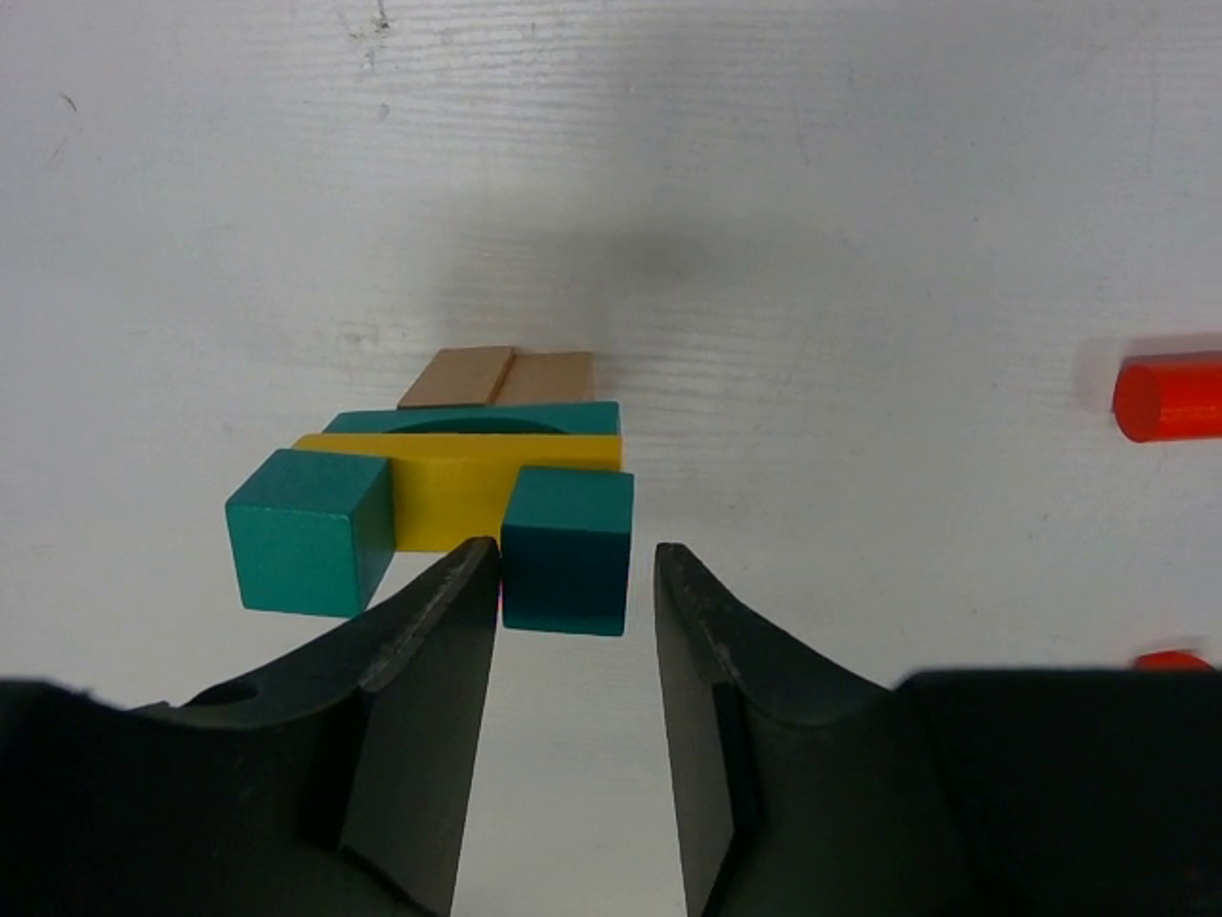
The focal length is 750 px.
Estimate depth: the teal cube located at x=312, y=516. I need it in inches. Answer in a sentence.
Answer:
The image puts the teal cube located at x=312, y=516 at a depth of 5.5 inches.
Estimate depth: the yellow block. I need it in inches. Answer in a sentence.
Answer:
The image puts the yellow block at a depth of 6.4 inches.
the teal cube located at x=312, y=516 broader than 0.7 inches
Write 1 for yes and 0 for no.
Answer:
1
Work out how far the yellow block located at x=451, y=478 is from the teal cube located at x=312, y=516. I need it in inches. Answer in a sentence.
Answer:
The estimated distance from the teal cube located at x=312, y=516 to the yellow block located at x=451, y=478 is 1.3 inches.
